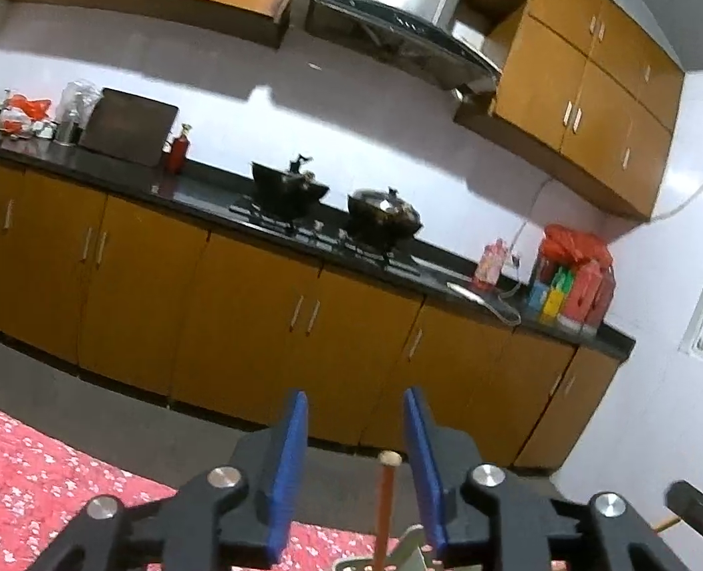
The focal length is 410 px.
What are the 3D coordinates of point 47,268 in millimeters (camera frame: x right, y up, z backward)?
(-1056, 69, -1140)

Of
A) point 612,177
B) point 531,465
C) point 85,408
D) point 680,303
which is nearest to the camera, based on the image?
point 85,408

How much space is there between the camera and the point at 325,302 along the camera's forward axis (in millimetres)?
1349

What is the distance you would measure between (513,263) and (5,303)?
235.0 cm

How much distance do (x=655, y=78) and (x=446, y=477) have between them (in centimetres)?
244.0

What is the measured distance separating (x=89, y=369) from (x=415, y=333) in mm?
1211

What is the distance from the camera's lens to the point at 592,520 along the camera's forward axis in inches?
2.35

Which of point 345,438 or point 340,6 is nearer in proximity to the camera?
point 340,6

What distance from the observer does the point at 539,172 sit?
195.5cm

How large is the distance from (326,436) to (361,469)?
0.189 metres

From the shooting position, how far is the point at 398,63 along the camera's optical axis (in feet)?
5.391

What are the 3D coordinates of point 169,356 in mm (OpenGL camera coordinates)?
(-632, -240, -1311)

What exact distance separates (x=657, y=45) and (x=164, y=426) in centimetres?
295.8

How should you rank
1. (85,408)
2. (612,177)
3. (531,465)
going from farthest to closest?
1. (531,465)
2. (612,177)
3. (85,408)

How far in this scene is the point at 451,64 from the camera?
1425 mm

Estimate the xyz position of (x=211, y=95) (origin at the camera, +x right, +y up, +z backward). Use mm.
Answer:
(-617, 843, -1604)

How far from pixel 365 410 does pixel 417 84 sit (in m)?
1.455

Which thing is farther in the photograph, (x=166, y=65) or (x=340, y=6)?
(x=166, y=65)

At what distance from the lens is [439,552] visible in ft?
0.208

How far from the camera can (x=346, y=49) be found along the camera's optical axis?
164.9 cm

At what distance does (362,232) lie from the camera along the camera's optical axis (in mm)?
1585

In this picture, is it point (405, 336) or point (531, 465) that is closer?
point (405, 336)

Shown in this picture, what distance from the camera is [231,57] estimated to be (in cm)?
157.6
